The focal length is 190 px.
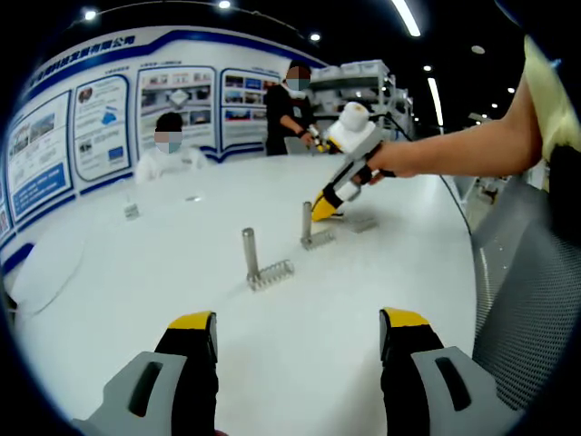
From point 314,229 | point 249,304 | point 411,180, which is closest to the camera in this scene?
point 249,304

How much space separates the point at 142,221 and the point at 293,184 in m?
0.419

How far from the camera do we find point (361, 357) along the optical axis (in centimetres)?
11.7

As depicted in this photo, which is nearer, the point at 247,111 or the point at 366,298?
the point at 366,298

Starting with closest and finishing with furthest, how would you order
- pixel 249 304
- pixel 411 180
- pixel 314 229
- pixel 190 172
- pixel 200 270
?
pixel 249 304 → pixel 200 270 → pixel 314 229 → pixel 411 180 → pixel 190 172

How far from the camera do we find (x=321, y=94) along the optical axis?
2745mm

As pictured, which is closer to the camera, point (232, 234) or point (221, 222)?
point (232, 234)

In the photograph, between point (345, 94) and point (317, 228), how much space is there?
355.0cm

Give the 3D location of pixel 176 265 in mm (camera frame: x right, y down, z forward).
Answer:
(-154, 56, 214)

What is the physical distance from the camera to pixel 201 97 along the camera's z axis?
1.665 meters

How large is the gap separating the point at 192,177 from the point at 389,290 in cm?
81.5

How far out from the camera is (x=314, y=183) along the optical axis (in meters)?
0.577

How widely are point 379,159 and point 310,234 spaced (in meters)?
0.152

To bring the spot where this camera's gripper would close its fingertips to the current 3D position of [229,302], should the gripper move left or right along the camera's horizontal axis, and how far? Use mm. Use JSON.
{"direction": "left", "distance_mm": 67}

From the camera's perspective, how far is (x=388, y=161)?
0.253 m

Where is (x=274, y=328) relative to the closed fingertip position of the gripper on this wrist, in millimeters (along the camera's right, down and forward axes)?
(-20, 31, 31)

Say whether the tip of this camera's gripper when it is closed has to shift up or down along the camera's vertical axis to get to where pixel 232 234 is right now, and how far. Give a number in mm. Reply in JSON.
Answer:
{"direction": "up", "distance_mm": 40}

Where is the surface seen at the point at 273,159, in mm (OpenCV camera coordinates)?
(-127, -389, 1132)

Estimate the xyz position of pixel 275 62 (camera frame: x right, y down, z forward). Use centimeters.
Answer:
(-27.6, -233.2, 207.0)

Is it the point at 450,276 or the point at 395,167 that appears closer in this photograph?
the point at 450,276

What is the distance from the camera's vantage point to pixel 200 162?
1239mm

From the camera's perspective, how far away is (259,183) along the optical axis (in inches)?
22.65

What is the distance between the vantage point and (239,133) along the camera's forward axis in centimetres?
222.4

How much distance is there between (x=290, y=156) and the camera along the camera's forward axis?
1288 mm

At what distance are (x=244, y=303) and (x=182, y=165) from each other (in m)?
1.293

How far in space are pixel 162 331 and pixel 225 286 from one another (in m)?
0.086

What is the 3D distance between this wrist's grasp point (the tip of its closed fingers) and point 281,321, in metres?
0.050
